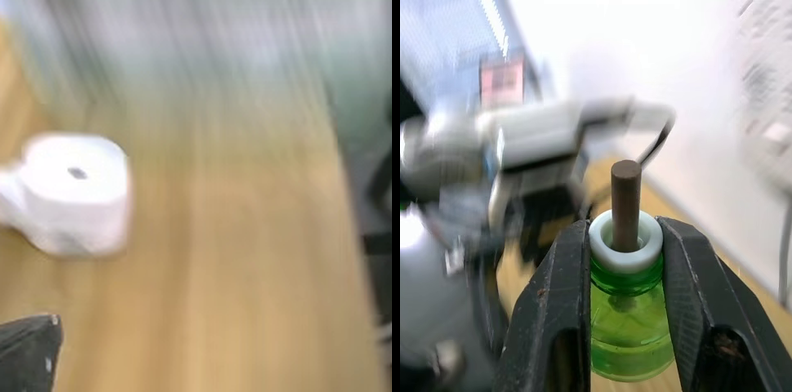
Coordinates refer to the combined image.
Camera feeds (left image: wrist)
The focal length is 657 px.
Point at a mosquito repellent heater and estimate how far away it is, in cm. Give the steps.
Location: (63, 191)
Endpoints: (57, 134), (57, 254)
Size in the image = 254 − 134 = 120 px
Real size ≈ 6.8 cm
Depth = focal length × real size / size in the image = 657 × 6.8 / 120 = 37.2 cm
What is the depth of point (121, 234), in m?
0.369
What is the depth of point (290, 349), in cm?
33.5
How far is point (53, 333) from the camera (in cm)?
9.9
